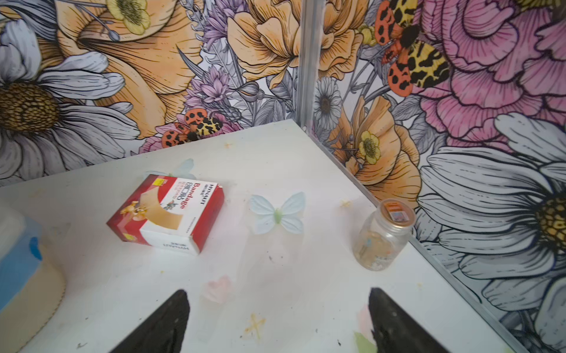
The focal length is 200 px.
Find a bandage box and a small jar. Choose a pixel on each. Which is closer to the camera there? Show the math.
Bandage box: at (166, 217), depth ≈ 29.0 cm
Small jar: at (380, 243), depth ≈ 24.0 cm
Compare the depths: 24.0 < 29.0
Closer: small jar
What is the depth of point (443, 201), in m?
0.301
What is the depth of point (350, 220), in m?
0.335
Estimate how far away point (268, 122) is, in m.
0.576
